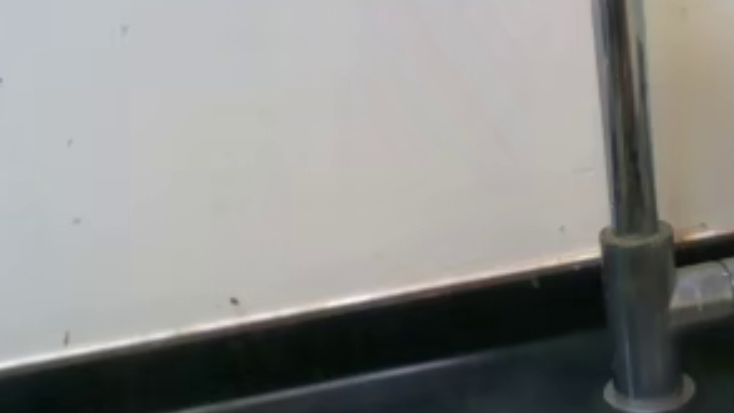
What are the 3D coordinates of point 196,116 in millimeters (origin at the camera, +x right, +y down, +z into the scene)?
(-90, -48, 486)

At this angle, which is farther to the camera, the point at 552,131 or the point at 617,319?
the point at 552,131

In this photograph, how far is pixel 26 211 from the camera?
19.71 inches

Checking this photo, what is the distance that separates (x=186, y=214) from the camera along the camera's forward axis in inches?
19.64

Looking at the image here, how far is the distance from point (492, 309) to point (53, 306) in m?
0.255

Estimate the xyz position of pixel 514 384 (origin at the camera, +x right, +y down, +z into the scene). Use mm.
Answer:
(85, 102, 460)

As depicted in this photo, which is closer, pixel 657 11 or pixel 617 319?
pixel 617 319

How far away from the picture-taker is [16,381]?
1.679ft

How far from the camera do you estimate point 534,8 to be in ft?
1.529

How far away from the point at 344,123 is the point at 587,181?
147mm

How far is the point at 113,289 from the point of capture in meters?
0.511

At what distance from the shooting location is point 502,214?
495mm

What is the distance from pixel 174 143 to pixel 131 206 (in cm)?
4.4

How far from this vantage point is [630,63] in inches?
14.90

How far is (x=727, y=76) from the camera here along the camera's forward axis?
475 millimetres

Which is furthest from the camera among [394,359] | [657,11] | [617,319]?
[394,359]

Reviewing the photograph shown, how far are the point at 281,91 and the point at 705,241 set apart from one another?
0.267m

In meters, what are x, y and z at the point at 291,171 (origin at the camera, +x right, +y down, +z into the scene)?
(-0.040, -0.019, 0.492)

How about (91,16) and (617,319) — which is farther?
(91,16)

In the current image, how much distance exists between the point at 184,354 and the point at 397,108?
0.191 metres

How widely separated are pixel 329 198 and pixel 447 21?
0.398ft

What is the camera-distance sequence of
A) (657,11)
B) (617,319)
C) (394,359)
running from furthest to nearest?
(394,359), (657,11), (617,319)

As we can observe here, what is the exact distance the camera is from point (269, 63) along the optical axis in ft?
1.566
